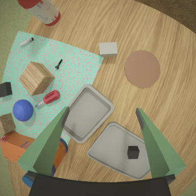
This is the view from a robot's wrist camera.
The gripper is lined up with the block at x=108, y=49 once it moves 1.0 centimetres right and 8.6 centimetres up.
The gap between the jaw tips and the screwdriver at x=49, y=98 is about 13.5 centimetres.
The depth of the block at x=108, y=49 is 21.8 centimetres.
